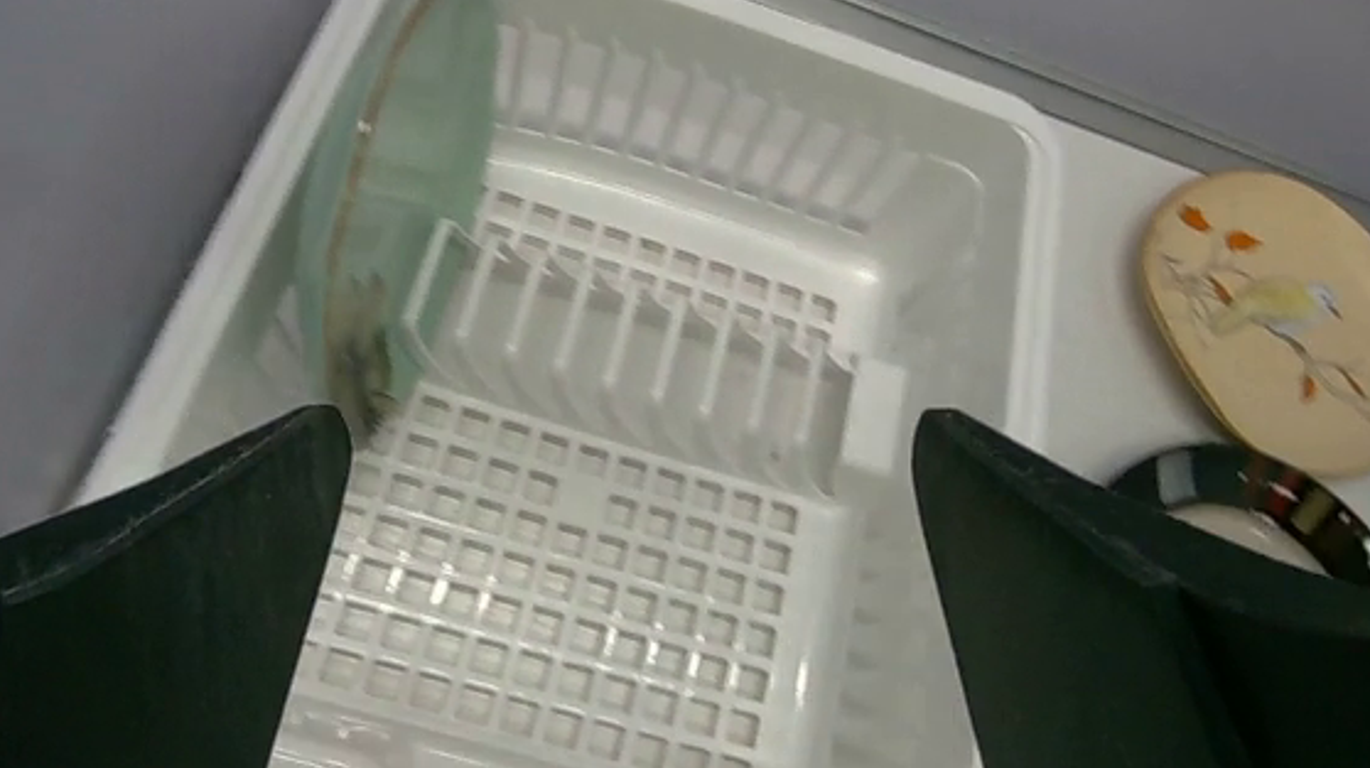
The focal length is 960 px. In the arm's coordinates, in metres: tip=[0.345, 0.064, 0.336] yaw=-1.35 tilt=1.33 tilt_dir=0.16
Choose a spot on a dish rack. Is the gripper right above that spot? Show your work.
Dish rack: at (971, 204)
Where the gripper would land: (492, 640)
Error right in the picture: about 0.203 m
Error up in the picture: about 0.193 m
Picture right, in the arm's axes = (cos(yaw), sin(yaw)) = (cos(-1.35), sin(-1.35)) = (0.219, -0.976)
Picture up, in the arm's axes = (-sin(yaw), cos(yaw)) = (0.976, 0.219)
Move = error right * picture right + error up * picture up = 0.203 * (0.219, -0.976) + 0.193 * (0.976, 0.219) = (0.233, -0.156) m
Goal = tip + move = (0.345, 0.064) + (0.233, -0.156) = (0.578, -0.092) m
Distance to move = sqrt(0.233^2 + (-0.156)^2) = 0.280 m
Lined up (within 0.02 m)? 0.280 >= 0.02, so no
